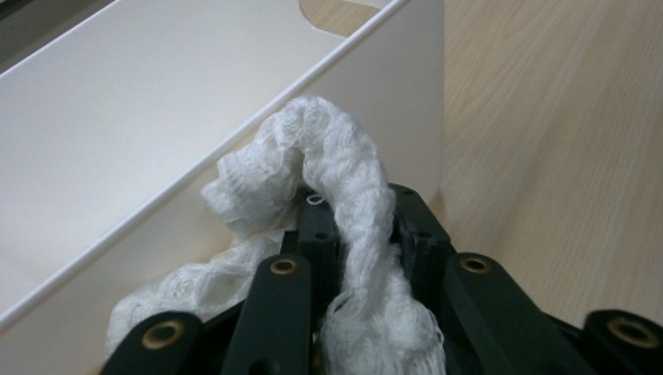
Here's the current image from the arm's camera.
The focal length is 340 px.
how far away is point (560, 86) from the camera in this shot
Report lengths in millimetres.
~254 mm.
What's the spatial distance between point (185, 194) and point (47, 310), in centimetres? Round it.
~5 cm.
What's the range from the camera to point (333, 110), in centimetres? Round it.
~9 cm.
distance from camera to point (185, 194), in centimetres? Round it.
~9 cm.
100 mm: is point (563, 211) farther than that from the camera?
Yes.
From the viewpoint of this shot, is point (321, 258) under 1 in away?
No.
